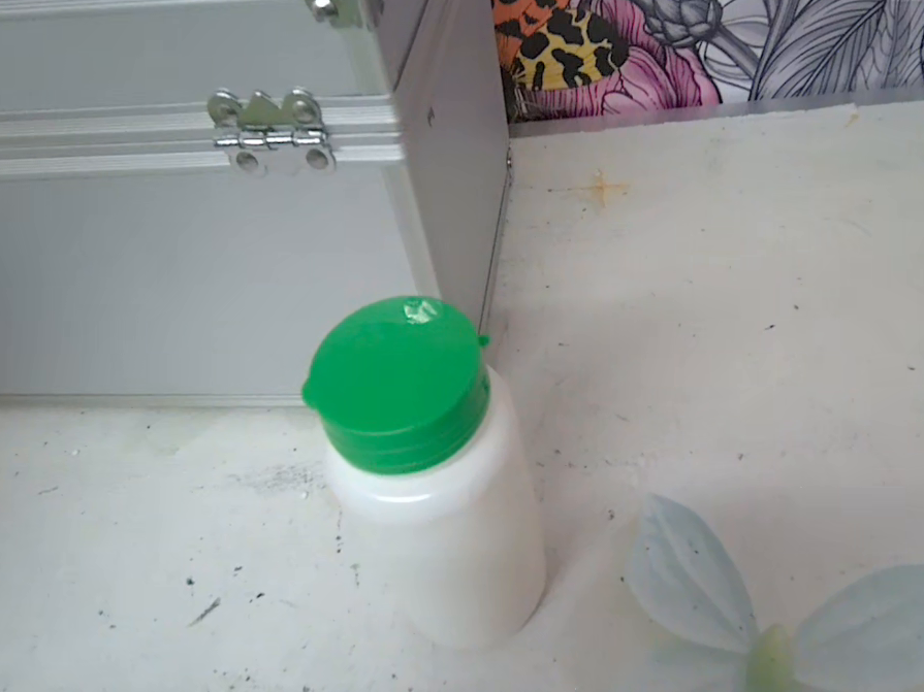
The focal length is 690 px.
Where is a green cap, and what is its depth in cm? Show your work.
Position in the image: (400, 390)
Edges: (326, 432), (478, 336)
Size in the image = sqrt((478 - 326)**2 + (432 - 336)**2) = 180 px
True size ~ 3.9 cm
Depth = focal length * true size / size in the image = 690 * 3.9 / 180 = 14.9 cm
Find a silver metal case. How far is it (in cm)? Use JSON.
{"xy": [83, 120], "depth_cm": 19.5}
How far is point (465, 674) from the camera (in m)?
0.221
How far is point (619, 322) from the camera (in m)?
0.307
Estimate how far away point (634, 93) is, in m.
0.432
